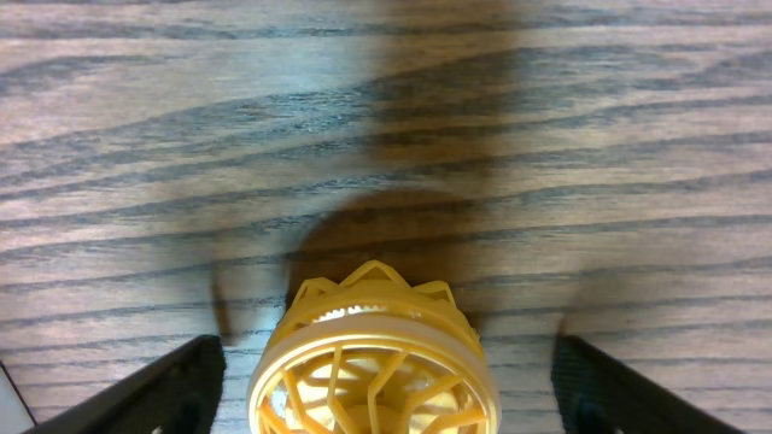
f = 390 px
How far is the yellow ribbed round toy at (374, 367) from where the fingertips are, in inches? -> 1.0
